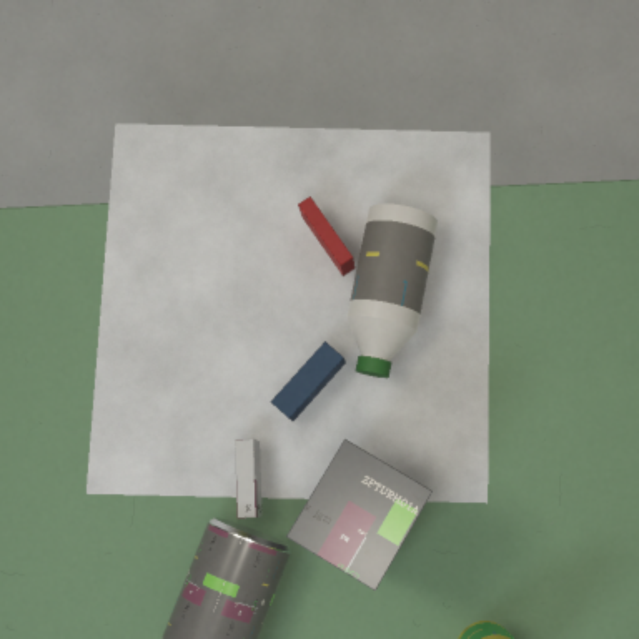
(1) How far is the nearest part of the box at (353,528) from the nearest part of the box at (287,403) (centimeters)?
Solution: 5.8
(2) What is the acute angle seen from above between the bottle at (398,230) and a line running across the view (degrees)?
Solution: 78
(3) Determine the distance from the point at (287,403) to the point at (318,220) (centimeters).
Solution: 16.3
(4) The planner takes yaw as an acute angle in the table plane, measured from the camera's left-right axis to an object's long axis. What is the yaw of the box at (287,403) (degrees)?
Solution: 48
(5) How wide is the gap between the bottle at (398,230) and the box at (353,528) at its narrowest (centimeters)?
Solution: 6.7
